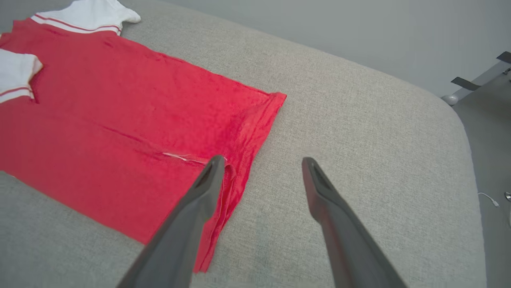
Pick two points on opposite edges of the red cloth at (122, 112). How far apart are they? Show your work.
Real size ≈ 23.4 cm
Edges: (79, 211), (150, 50)
Size in pixels = √((150 - 79)² + (211 - 50)²) = 176 px
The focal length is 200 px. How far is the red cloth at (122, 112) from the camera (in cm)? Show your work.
Distance from the camera = focal length × real size / size in pixels = 200 × 23.4 / 176 = 26.6 cm
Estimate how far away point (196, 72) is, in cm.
28.5
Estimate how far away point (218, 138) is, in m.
0.24
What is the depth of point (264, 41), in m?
0.35
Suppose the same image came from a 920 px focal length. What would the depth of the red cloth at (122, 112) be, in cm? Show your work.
Distance from the camera = focal length × real size / size in pixels = 920 × 23.4 / 176 = 122.3 cm
